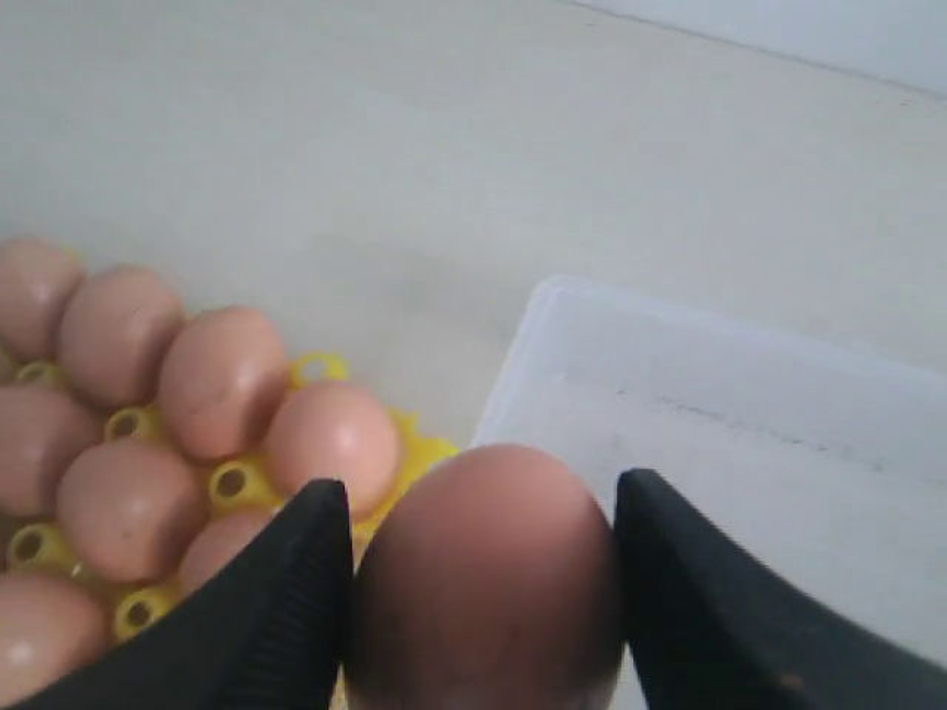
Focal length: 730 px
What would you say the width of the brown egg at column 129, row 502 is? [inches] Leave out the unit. 1.6
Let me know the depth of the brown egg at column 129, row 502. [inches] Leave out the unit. 8.4
